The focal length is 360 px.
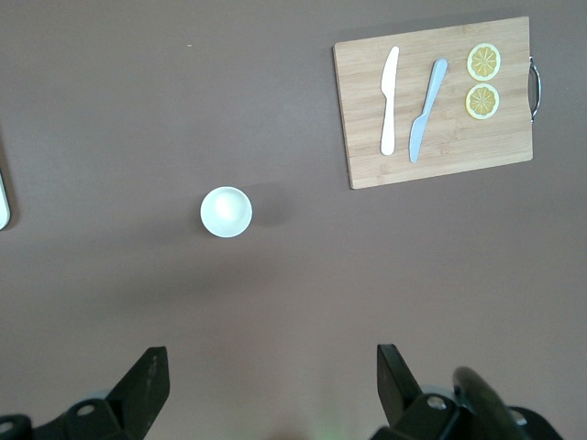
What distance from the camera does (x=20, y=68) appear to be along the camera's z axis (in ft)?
1.793

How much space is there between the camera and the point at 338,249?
25.17 inches

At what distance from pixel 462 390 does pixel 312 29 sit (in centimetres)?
58.1

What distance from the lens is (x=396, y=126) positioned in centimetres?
59.7

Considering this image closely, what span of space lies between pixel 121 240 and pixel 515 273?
0.728 m

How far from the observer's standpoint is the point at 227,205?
581 mm

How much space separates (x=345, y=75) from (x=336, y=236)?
270 millimetres

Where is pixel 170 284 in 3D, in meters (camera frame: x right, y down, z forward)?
(-0.222, 0.111, 0.625)

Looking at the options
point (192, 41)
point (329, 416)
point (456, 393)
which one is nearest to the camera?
point (456, 393)

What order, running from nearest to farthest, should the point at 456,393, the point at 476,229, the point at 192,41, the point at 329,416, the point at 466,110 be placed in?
1. the point at 456,393
2. the point at 192,41
3. the point at 466,110
4. the point at 476,229
5. the point at 329,416

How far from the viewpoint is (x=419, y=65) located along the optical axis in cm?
58.2

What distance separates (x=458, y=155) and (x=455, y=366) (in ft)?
1.356

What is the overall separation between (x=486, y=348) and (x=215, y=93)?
699mm

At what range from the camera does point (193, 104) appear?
22.73 inches

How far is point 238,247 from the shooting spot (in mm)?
624

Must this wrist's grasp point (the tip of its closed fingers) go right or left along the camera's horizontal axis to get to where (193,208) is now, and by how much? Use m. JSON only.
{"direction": "left", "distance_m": 0.163}

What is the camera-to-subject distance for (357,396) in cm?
69.3

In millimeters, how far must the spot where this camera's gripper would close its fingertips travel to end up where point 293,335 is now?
520

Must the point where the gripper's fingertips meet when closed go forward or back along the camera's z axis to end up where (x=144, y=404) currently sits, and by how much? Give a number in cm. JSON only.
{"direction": "back", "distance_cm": 3.7}

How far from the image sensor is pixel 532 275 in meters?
0.680

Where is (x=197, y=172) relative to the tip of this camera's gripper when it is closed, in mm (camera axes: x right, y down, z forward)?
(-154, -142, 433)

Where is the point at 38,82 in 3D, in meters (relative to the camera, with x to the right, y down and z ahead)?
(-0.405, -0.218, 0.552)

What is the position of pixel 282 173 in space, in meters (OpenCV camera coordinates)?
(-0.023, -0.082, 0.609)

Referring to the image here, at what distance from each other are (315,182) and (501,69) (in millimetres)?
369

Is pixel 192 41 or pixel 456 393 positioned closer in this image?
pixel 456 393

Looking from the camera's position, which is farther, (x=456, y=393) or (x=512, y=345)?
(x=512, y=345)

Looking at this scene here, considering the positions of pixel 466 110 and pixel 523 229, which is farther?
pixel 523 229
